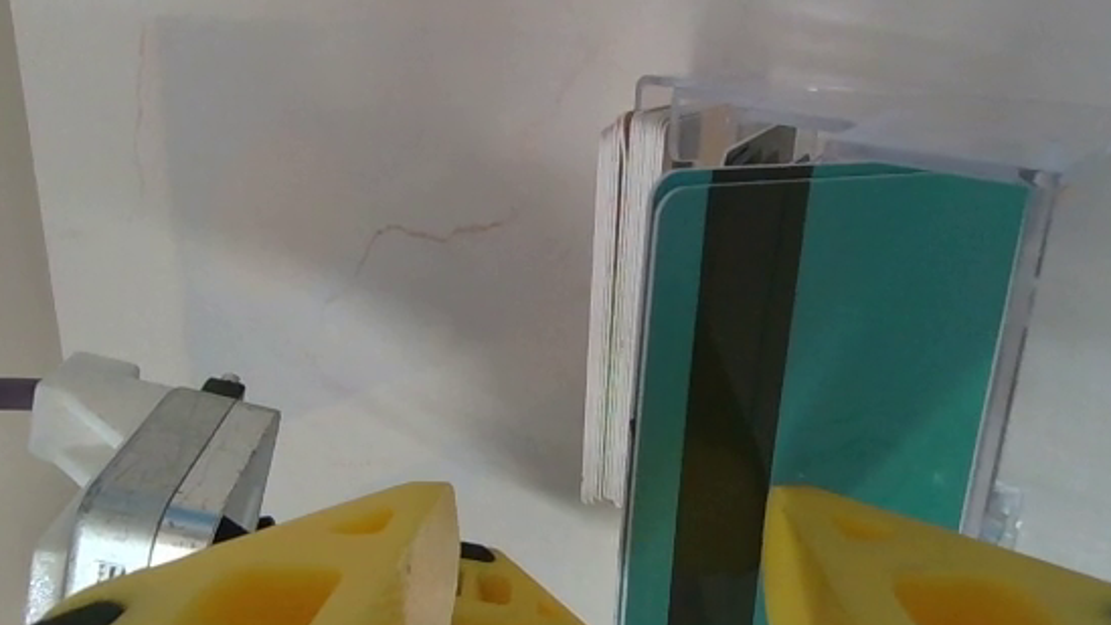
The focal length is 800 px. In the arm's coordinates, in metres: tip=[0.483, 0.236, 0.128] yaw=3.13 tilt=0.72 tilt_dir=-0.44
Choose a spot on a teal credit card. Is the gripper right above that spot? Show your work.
Teal credit card: pixel (830, 300)
Where the gripper would land: (635, 502)
Gap right in the picture ≈ 0.016 m
Gap up in the picture ≈ 0.024 m
Picture right, in the arm's axes = (cos(yaw), sin(yaw)) = (cos(3.13), sin(3.13)) = (-1.000, 0.012)
Picture up, in the arm's axes = (-sin(yaw), cos(yaw)) = (-0.012, -1.000)
Move = gap right × picture right + gap up × picture up = 0.016 × (-1.000, 0.012) + 0.024 × (-0.012, -1.000) = (-0.016, -0.024) m
Goal = tip + move = (0.483, 0.236) + (-0.016, -0.024) = (0.467, 0.212) m
Length of the move = √((-0.016)² + (-0.024)²) = 0.029 m
Lined up (within 0.02 m)? 0.029 ≥ 0.02, so no
